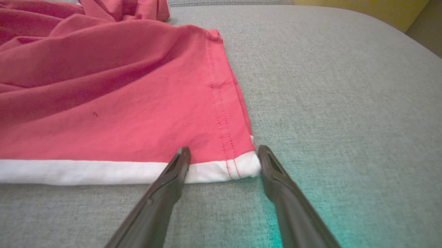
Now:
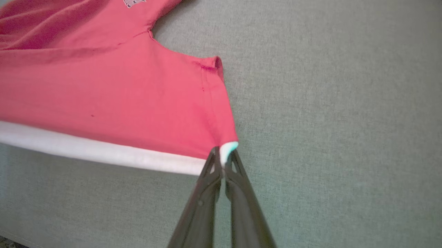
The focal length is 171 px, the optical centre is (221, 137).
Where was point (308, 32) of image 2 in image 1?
[302, 34]
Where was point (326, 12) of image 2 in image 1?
[307, 22]
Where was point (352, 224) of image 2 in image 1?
out of view
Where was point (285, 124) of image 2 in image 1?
[335, 112]
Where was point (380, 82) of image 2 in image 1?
[392, 64]
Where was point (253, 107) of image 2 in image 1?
[287, 100]
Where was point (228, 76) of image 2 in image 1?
[240, 74]
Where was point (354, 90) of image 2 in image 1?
[377, 72]
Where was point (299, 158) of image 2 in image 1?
[378, 149]
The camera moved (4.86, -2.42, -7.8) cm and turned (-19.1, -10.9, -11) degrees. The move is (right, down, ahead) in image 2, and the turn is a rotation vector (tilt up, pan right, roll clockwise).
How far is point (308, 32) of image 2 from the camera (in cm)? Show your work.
Match in image 1: (302, 34)
Lens distortion: small
Corrected for the turn = (302, 34) rotated by (19.1, 10.9, 11) degrees = (423, -63)
Parallax in x = 423 - 308 = 115 px
Pixels from centre = 423 - 221 = 202 px
Depth = (focal length * move right - pixels from centre * move ahead) / parallax = (171 * 4.86 - 202 * (-7.8)) / 115 = (831.06 - (-1575.6)) / 115 = 2406.66 / 115 = 20.9 cm
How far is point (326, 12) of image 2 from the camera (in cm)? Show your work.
Match in image 1: (307, 22)
Lens distortion: too large to triangulate
Depth by eye ≈ 21.8 cm
